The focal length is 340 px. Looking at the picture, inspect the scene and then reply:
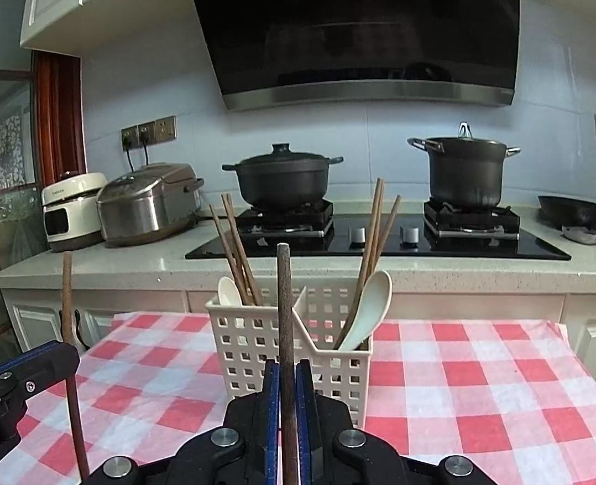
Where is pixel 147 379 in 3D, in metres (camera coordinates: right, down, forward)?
(-0.213, 0.188, 0.420)

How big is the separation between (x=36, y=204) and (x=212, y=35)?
3.705 ft

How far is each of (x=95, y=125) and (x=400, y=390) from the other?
147.7 centimetres

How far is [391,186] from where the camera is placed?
1.080 m

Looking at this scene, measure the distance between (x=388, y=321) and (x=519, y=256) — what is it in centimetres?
29.0

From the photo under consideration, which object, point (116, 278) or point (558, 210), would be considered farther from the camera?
point (558, 210)

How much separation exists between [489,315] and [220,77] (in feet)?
3.105

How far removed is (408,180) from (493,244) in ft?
1.570

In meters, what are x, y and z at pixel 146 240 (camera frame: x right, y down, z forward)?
(-0.418, -0.014, 0.884)

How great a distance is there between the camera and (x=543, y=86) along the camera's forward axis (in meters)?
0.875

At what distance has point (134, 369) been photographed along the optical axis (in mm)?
445

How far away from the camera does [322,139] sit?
1085mm

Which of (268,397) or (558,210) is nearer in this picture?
(268,397)

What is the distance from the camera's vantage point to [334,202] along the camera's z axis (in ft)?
3.644

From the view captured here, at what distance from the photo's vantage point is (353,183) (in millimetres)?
1101

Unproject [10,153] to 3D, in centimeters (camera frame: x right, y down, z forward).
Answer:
(-119.2, -43.2, 102.4)

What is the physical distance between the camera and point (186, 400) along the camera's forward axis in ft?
1.232

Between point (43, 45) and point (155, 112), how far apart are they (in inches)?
23.63

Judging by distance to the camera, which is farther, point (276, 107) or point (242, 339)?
point (276, 107)

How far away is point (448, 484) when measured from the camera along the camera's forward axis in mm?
55

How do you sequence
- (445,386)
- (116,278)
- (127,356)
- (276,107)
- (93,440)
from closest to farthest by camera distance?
(93,440), (445,386), (127,356), (116,278), (276,107)

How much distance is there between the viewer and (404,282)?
52.7cm

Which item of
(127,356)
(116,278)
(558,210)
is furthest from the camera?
(558,210)
